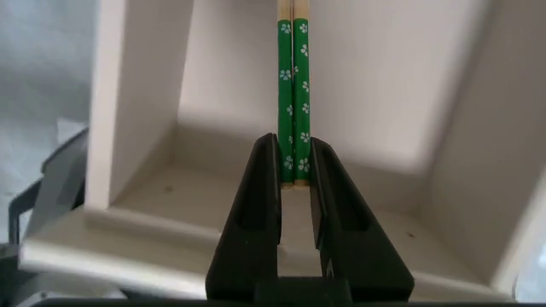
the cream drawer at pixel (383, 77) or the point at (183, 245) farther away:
The cream drawer at pixel (383, 77)
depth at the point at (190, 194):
280 millimeters
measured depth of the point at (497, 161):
251 millimeters
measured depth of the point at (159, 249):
213 millimeters
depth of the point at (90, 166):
228 millimeters
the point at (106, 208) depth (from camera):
225 millimeters
